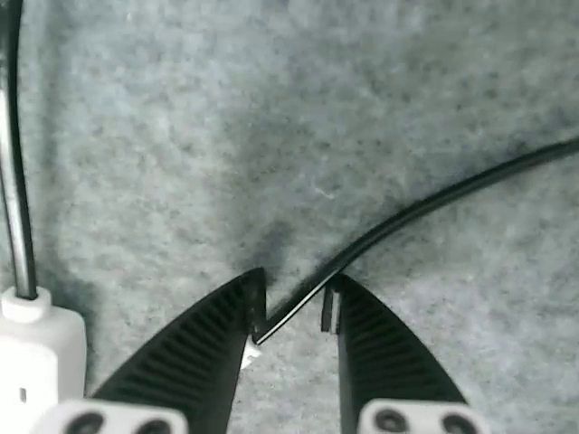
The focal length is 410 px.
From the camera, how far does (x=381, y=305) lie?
0.11 metres

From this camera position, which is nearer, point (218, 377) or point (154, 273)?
point (218, 377)

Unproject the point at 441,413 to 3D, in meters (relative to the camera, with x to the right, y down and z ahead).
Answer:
(0.026, 0.035, 0.074)

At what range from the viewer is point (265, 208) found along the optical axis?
0.11 metres

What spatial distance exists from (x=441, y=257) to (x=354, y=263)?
24 millimetres

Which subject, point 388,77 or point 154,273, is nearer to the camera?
point 388,77

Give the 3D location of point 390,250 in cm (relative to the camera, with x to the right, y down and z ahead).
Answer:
(2.6, 0.9, 11.4)

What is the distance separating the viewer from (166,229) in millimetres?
113

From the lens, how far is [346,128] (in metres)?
0.10

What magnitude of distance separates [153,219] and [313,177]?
45mm

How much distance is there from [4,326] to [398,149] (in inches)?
4.53

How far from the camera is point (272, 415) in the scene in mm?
145

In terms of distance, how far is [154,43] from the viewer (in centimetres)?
9.3

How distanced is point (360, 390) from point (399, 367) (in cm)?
1.1

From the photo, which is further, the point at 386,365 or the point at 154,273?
the point at 154,273

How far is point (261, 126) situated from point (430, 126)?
0.04m

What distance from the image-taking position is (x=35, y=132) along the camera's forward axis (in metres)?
0.10

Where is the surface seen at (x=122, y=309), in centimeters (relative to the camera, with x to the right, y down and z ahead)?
(-5.4, 2.8, 12.5)

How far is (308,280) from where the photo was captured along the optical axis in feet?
0.39

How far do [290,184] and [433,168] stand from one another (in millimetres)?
37

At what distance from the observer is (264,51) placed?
93 mm
